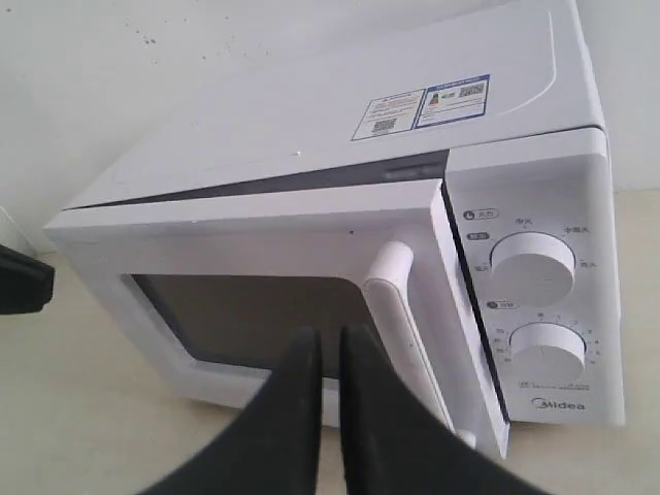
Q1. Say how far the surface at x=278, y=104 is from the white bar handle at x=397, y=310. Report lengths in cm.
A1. 28.8

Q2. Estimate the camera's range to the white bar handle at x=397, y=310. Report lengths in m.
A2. 0.265

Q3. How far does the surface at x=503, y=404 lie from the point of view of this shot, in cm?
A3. 40.0

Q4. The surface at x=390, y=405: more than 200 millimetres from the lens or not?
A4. no

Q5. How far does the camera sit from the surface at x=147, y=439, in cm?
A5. 55.6

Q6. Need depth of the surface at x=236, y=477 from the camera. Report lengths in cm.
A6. 6.1

